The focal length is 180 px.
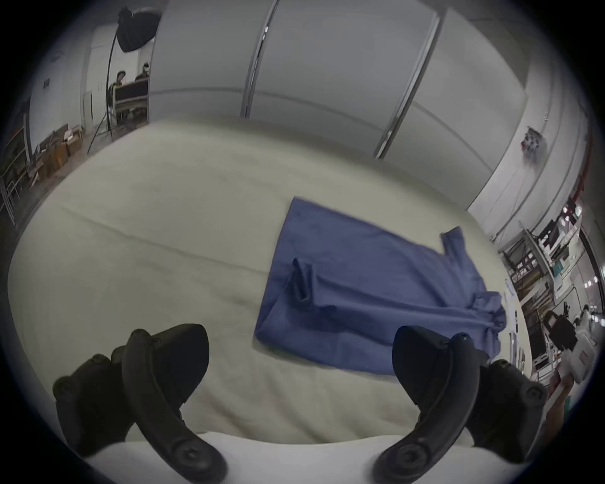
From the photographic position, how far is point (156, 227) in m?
0.210

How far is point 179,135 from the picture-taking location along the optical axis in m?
0.430

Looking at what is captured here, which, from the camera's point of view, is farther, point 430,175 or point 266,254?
point 430,175

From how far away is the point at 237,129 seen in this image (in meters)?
0.564

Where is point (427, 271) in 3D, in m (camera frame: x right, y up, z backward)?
(0.258, -0.059, -0.309)

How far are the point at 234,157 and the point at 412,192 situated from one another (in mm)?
660

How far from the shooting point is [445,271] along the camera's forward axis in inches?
13.09

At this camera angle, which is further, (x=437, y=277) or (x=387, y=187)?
(x=387, y=187)

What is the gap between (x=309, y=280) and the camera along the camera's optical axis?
226 mm

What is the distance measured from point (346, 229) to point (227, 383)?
0.975ft

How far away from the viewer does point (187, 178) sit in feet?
0.979

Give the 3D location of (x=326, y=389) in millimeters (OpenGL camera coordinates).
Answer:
(26, -158, -149)

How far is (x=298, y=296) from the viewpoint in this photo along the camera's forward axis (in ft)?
0.695

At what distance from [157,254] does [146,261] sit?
0.70 inches

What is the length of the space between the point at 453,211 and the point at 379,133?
730 millimetres

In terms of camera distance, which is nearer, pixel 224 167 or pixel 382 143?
pixel 224 167

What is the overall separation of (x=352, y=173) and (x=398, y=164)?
0.937m

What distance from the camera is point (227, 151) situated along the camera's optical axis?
0.412 m

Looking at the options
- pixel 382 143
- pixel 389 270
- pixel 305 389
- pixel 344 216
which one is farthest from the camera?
pixel 382 143

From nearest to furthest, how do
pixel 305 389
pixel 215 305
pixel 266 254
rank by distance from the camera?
pixel 305 389, pixel 215 305, pixel 266 254

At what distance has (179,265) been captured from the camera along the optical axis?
0.190 m

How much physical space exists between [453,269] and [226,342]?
0.510m

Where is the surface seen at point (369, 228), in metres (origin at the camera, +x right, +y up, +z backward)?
(0.136, 0.030, -0.348)
